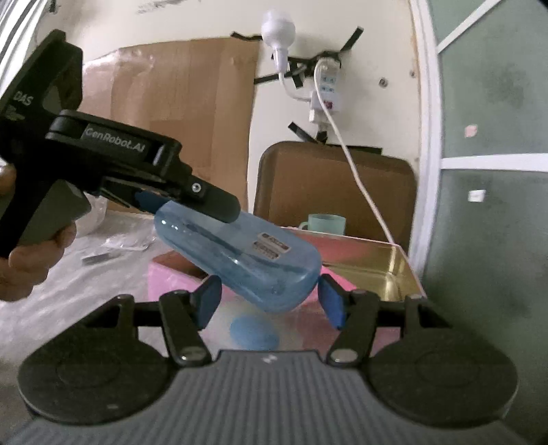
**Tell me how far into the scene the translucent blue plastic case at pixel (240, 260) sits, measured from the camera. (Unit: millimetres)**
143

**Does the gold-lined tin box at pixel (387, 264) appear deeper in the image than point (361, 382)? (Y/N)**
Y.

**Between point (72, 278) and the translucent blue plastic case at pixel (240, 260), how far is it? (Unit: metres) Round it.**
0.33

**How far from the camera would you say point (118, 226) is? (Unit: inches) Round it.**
25

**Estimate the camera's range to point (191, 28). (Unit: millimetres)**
526

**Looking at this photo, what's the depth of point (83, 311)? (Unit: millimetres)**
234

